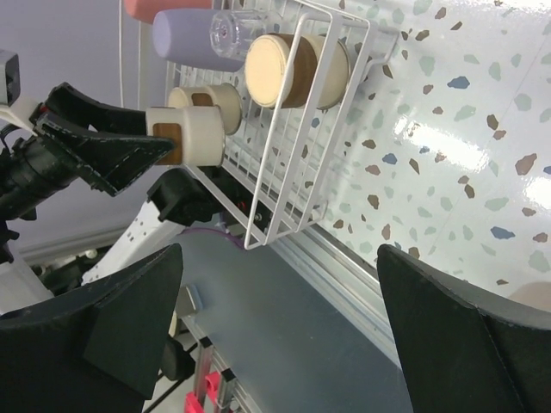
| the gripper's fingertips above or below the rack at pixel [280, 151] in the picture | below |
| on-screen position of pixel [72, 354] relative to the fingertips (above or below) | below |
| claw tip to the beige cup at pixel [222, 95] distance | 38.2 cm |
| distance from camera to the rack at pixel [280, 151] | 51.7 cm |
